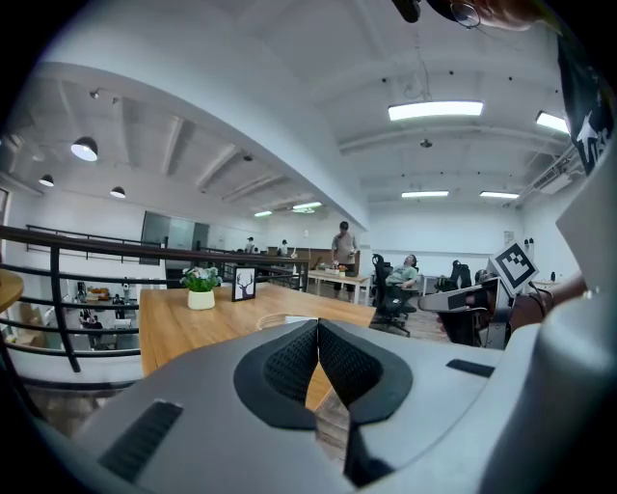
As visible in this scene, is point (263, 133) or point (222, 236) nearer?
point (263, 133)

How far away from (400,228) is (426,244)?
1.030 meters

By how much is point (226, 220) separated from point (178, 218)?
6.771 feet

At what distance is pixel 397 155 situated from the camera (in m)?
2.878

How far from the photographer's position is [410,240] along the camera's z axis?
4.385 metres

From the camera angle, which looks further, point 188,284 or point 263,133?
point 263,133

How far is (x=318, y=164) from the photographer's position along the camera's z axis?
2286mm

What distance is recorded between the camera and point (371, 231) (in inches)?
200.05

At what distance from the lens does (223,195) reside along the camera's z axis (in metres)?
5.621

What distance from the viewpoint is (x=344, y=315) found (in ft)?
2.315

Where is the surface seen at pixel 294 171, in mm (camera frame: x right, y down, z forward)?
(-256, -1015, 1839)

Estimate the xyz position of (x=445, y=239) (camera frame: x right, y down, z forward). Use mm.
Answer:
(4279, -211, 3774)

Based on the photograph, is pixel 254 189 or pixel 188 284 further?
pixel 254 189

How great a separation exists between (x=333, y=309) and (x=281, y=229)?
6030mm

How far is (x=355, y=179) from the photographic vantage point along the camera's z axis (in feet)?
12.418

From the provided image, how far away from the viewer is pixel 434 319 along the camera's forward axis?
214.5 centimetres

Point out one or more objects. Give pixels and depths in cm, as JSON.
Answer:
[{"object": "holder", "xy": [277, 320], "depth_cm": 45.4}]

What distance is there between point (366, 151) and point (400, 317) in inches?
143.65
